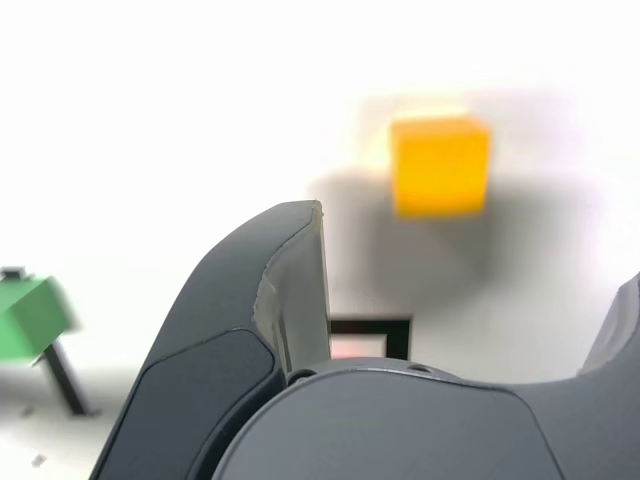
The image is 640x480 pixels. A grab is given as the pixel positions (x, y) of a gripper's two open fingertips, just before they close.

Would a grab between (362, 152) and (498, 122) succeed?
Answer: Yes

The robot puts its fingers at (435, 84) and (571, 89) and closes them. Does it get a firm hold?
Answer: No

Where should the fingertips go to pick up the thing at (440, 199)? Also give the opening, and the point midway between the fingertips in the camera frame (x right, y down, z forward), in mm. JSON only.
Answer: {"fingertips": [[367, 164], [493, 155]], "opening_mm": 63, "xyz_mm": [58, -41, 200]}

